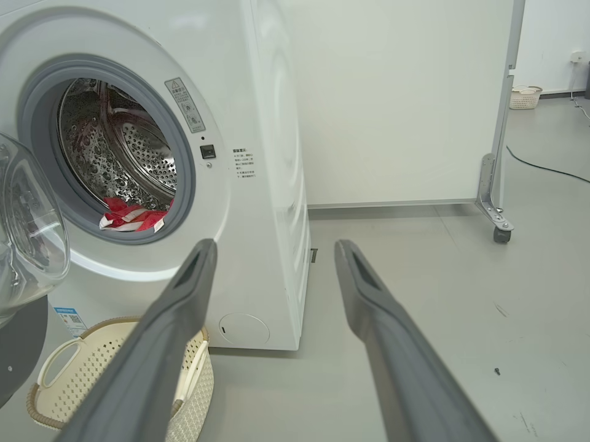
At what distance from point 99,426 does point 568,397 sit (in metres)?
0.737

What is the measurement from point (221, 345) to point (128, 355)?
0.642 metres

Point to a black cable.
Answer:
(578, 178)

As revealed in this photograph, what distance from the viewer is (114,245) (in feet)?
1.823

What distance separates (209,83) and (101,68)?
166 mm

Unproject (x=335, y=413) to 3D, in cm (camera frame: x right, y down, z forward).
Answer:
(7.4, 34.5, 52.0)

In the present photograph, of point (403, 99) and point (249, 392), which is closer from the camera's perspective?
point (249, 392)

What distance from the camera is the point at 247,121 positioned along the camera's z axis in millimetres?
412

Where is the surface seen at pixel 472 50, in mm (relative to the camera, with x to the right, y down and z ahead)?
(457, -441, 841)

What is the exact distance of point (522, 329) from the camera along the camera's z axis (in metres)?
0.655

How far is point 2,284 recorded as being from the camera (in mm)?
297

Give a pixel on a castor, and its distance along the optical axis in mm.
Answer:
(501, 236), 927 mm

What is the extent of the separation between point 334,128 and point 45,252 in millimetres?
836

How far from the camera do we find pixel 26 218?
35.0 cm

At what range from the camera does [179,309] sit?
0.075 metres

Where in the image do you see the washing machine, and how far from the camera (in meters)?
(239, 245), 0.506 meters

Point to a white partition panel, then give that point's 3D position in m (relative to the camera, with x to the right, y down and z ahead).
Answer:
(399, 104), at (0.298, -0.338, 0.928)

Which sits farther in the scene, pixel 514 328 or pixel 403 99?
pixel 403 99

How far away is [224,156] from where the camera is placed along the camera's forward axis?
453 millimetres

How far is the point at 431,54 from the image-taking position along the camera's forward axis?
0.855 metres

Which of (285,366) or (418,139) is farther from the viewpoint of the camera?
(418,139)

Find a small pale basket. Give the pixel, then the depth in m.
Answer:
[526, 97], 2.457 m
